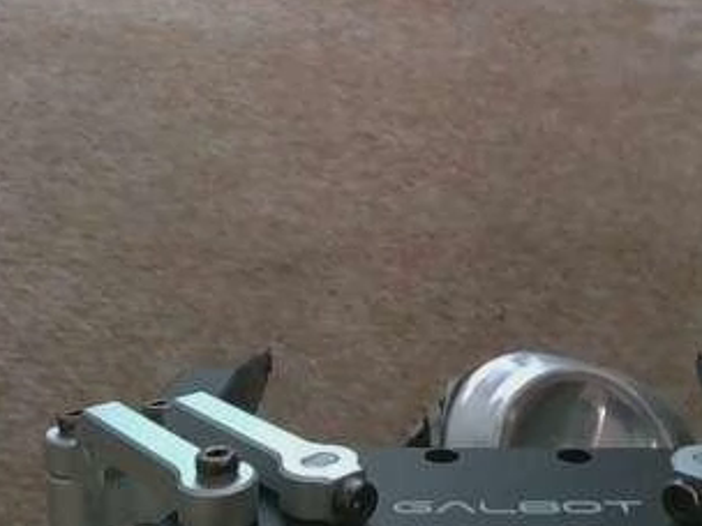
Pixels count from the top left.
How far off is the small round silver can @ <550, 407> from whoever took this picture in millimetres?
Its depth is about 220 millimetres.
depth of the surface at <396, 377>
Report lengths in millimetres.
Roughly 282 millimetres from the viewpoint.
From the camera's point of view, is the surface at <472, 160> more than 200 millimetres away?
Yes.
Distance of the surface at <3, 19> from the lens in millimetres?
Approximately 420 millimetres.
